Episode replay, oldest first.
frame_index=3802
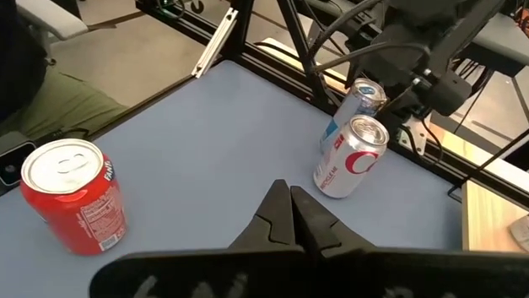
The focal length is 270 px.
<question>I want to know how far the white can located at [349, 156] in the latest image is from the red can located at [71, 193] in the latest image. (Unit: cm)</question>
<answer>29.8 centimeters</answer>
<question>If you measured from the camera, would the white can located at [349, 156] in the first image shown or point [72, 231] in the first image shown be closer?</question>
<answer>point [72, 231] in the first image shown</answer>
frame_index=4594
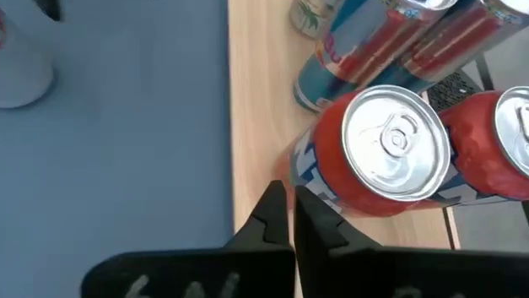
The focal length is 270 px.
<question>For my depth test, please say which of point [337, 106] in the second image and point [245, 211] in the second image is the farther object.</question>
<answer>point [245, 211] in the second image</answer>
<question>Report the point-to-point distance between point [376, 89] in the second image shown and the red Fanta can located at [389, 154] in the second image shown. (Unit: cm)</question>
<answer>3.1 centimeters</answer>
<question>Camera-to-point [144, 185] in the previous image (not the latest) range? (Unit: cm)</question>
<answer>35.8 centimeters</answer>
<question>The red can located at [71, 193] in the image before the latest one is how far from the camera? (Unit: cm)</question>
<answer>20.9 centimeters</answer>
